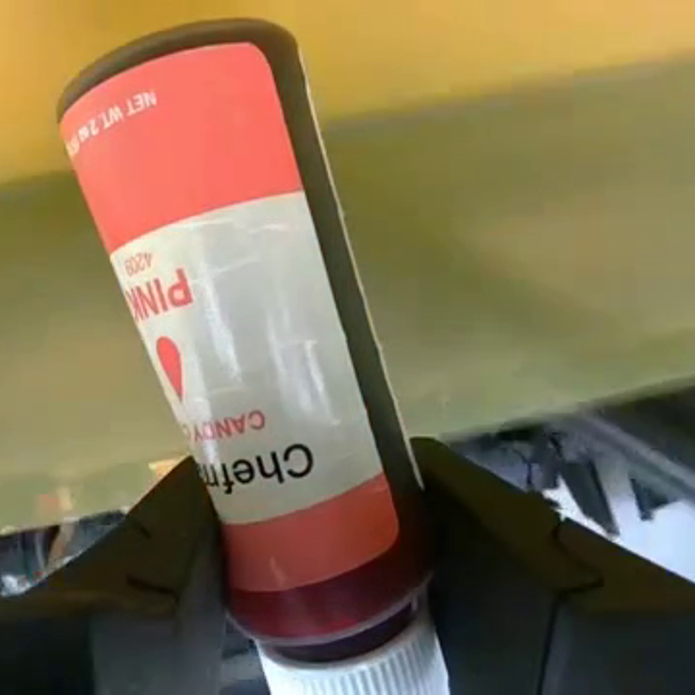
[request] How much is the width of the red-and-white label?
(A) 4.9 centimetres
(B) 2.3 centimetres
(C) 7.1 centimetres
(D) 3.3 centimetres
[reply] (B) 2.3 centimetres
[request] How long is the red-and-white label?
(A) 6.2 centimetres
(B) 12.6 centimetres
(C) 3.0 centimetres
[reply] (A) 6.2 centimetres
[request] How far back from the lens is the red-and-white label?
(A) 7.1 centimetres
(B) 3.7 centimetres
[reply] (A) 7.1 centimetres
